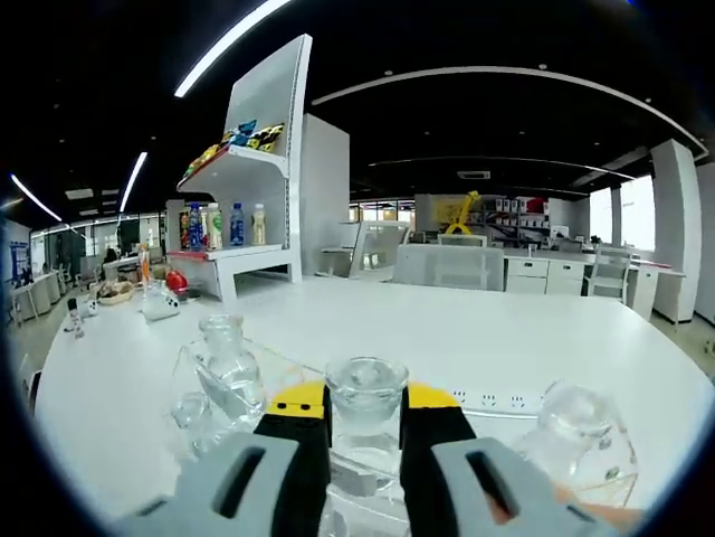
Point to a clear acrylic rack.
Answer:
(294,367)

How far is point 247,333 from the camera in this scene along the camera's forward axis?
1.556ft

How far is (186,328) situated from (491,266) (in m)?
1.025

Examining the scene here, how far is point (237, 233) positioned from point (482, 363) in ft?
3.700

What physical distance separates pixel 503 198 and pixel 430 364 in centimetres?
730.4

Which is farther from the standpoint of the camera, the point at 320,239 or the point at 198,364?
the point at 320,239

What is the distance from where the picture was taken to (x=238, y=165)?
77.1 cm

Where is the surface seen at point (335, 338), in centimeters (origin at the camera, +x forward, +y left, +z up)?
(47.7, 6.6, -14.4)

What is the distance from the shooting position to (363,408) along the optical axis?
0.089m

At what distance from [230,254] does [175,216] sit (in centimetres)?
793.2

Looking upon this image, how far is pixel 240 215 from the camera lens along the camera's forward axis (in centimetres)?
102.0

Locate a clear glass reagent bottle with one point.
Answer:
[364, 430]

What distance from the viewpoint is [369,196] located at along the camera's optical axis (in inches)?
231.68

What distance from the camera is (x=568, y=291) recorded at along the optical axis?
156.3 centimetres

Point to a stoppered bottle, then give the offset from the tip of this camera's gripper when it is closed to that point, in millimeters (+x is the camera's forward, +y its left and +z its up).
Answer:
[227,367], offset (20, 120, -21)

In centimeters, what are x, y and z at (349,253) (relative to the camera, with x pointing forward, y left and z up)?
(274.2, 21.1, 18.9)

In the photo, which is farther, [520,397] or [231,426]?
[520,397]

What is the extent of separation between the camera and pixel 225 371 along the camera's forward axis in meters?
0.146

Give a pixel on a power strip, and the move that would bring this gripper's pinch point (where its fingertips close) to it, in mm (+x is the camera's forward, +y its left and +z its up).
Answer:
[498, 399], offset (122, -168, -123)

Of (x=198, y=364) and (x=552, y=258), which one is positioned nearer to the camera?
(x=198, y=364)

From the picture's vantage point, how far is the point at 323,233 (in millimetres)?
3008
